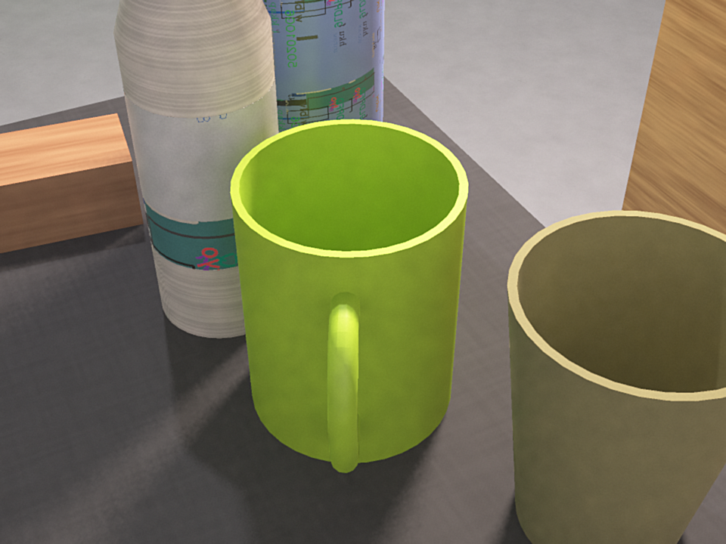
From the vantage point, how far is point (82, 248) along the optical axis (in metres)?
0.495

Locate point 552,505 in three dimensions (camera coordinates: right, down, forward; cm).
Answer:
(6.4, 7.9, 33.3)

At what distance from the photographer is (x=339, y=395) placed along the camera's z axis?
317 millimetres

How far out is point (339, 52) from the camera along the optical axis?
433 millimetres

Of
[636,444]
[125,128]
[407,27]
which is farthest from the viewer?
[407,27]

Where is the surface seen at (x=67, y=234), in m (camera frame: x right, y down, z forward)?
(-0.149, -0.019, 0.498)

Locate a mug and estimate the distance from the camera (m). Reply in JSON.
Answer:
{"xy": [382, 289], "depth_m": 0.334}

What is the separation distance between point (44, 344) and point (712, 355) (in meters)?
0.283

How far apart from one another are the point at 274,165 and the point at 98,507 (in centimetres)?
14.7

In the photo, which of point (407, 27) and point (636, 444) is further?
point (407, 27)

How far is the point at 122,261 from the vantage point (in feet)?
1.597

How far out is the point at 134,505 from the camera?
376mm

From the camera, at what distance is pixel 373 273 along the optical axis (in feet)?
1.077

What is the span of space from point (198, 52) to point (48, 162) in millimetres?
161

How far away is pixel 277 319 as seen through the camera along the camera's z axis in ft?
1.158

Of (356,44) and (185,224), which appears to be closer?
(185,224)

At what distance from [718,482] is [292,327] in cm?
17.8

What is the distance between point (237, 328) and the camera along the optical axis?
0.443 meters
